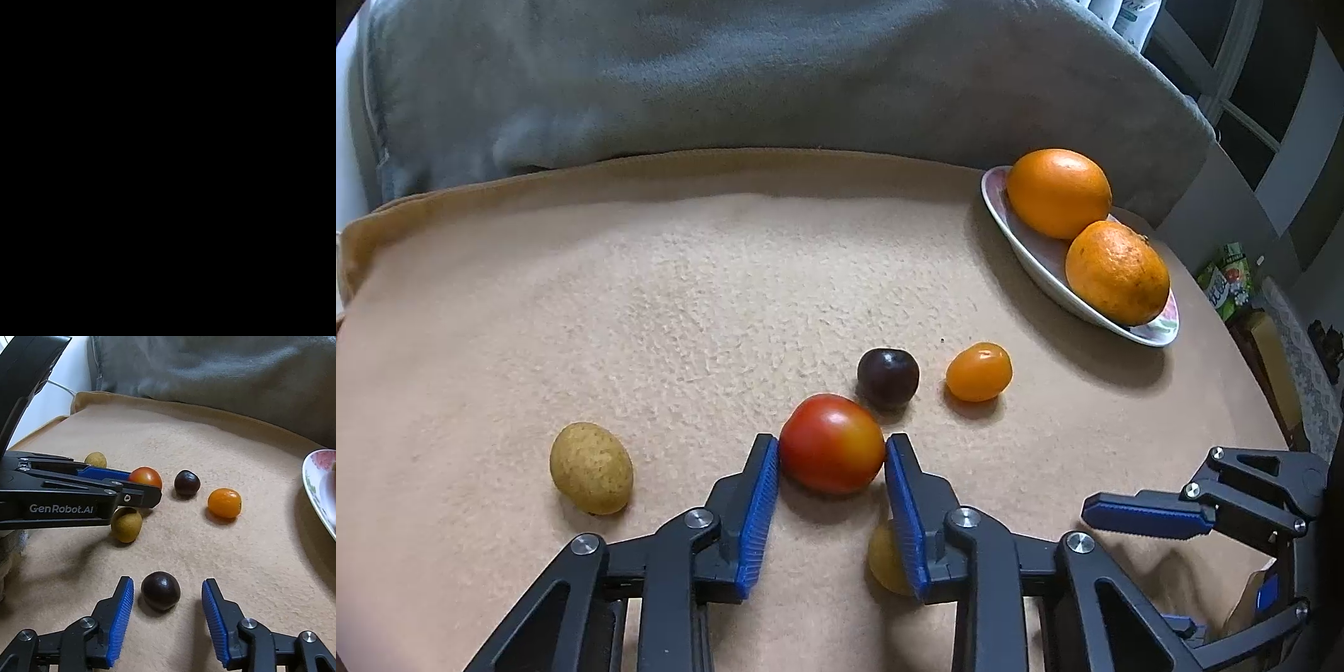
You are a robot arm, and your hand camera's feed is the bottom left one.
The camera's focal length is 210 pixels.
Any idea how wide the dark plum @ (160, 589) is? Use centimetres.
2.3 cm.
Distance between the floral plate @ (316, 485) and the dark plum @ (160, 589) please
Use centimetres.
17.1 cm.
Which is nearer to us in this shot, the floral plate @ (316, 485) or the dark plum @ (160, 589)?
The dark plum.
